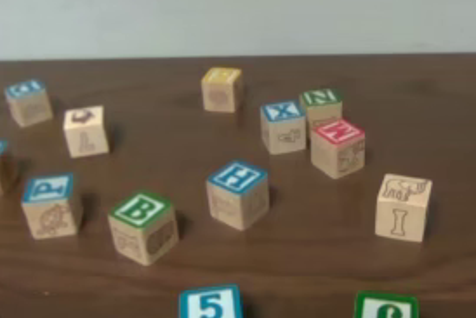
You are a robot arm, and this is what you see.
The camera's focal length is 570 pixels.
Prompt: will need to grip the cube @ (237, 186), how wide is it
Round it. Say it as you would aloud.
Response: Four centimetres

